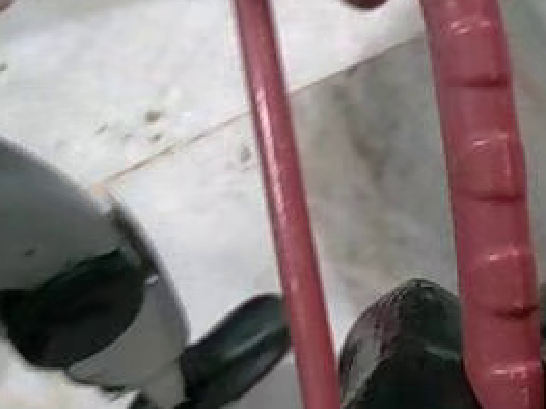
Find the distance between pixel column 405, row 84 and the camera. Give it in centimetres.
It's about 90.2 centimetres away.
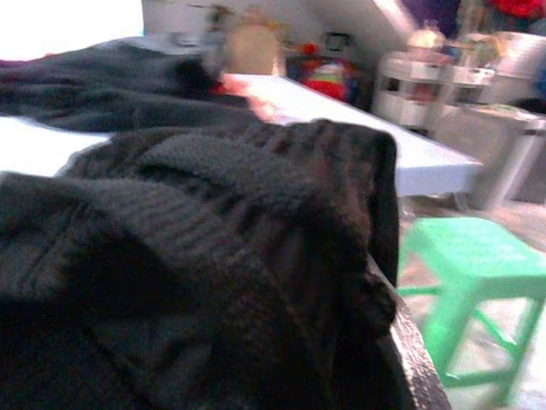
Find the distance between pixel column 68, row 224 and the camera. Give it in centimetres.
It's about 6.7 centimetres away.
